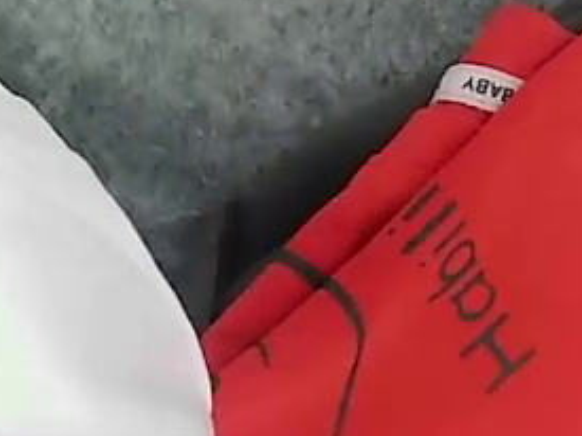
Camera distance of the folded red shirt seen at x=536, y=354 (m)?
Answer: 0.266 metres
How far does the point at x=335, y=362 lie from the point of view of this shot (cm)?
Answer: 24.0 centimetres
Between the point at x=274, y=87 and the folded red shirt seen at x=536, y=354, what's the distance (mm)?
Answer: 103 millimetres
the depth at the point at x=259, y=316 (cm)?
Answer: 23.8 centimetres
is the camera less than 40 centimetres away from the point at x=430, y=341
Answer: yep
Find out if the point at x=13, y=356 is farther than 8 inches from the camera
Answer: nope
